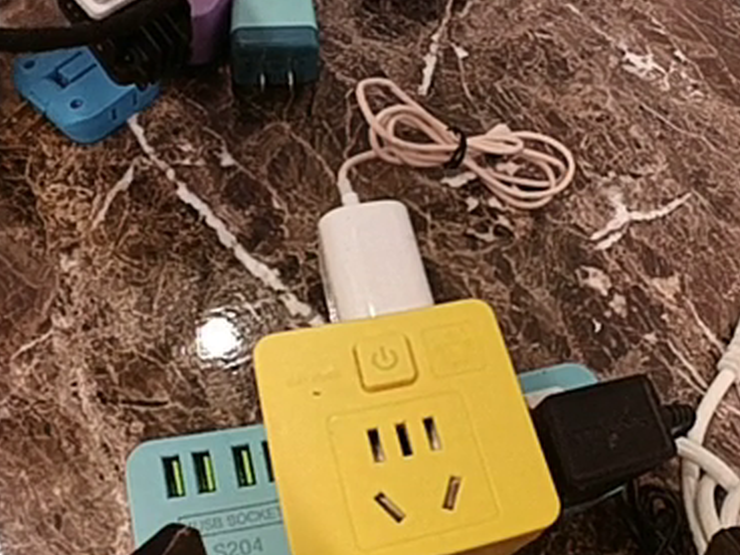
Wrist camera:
Q1. Is the spot at pixel (x=718, y=473) farther from the camera than the spot at pixel (x=157, y=278)? Yes or no?
A1. No

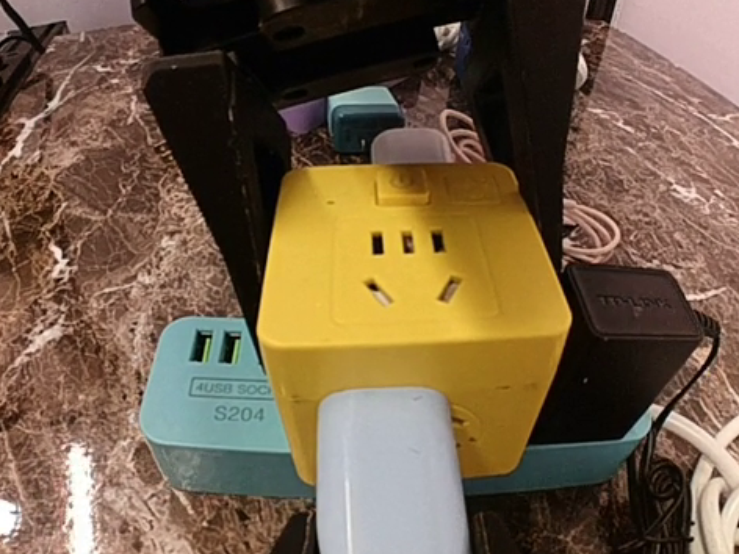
Q2. Is the spot at pixel (x=351, y=108) farther from the camera than the spot at pixel (x=483, y=423)? Yes or no?
A2. Yes

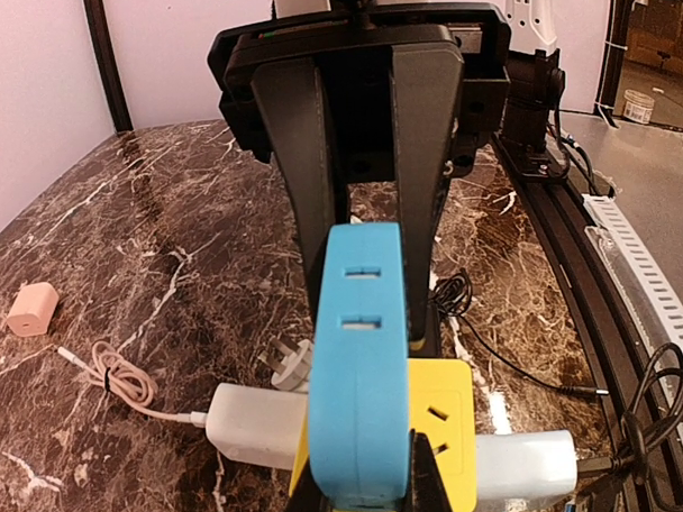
Q3. Is the spot at pixel (x=81, y=167) farther from the camera than the spot at pixel (x=429, y=261)? Yes or no?
A3. Yes

